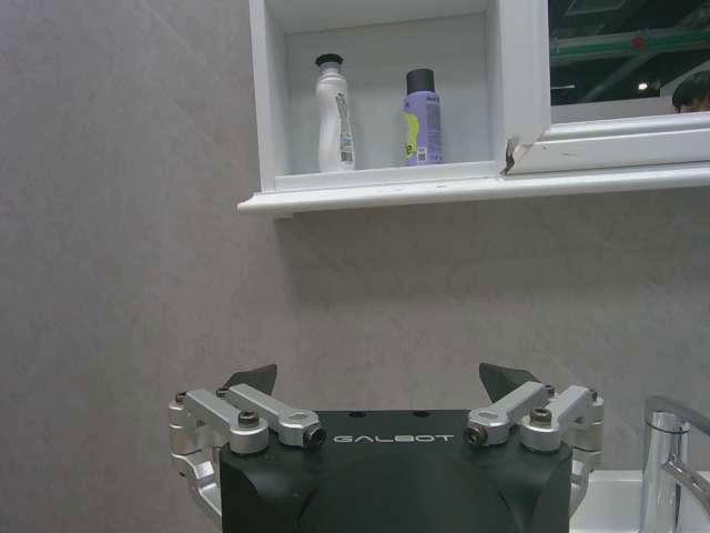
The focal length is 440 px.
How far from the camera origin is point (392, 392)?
47.5 cm

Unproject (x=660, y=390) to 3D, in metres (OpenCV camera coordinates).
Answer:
(0.308, 0.121, 0.439)

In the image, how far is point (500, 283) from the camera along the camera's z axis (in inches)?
17.74

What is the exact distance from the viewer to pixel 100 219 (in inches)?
19.55

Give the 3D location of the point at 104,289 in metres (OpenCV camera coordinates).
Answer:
(-0.287, 0.021, 0.503)

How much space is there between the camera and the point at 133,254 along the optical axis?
1.624 feet

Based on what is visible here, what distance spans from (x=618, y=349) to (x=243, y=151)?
0.439 meters

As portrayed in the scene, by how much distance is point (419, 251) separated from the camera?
458mm

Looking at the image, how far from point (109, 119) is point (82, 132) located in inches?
1.40

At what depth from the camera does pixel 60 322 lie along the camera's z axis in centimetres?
51.3

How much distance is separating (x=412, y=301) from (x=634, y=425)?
26.0cm

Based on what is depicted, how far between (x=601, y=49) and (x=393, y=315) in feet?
1.375

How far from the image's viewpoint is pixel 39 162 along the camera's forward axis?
50.0 centimetres

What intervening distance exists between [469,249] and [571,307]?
0.388ft

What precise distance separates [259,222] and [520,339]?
12.14 inches

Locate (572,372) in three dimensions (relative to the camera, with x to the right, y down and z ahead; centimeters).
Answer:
(22.3, 10.4, 44.7)

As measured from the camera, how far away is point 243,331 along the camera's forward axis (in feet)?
1.599

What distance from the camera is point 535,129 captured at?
0.355 m
